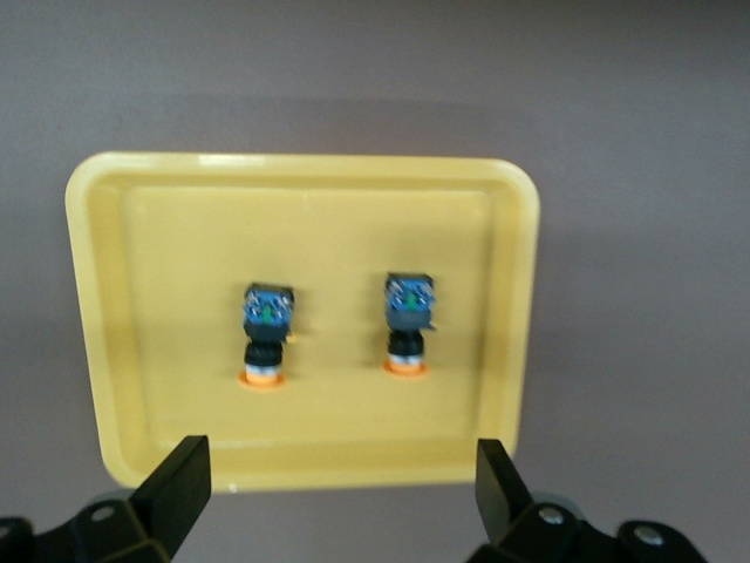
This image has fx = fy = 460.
Please work out how wide the tray is.
=> 0.335 metres
Give me the range from the camera to the tray.
=> 0.357 metres
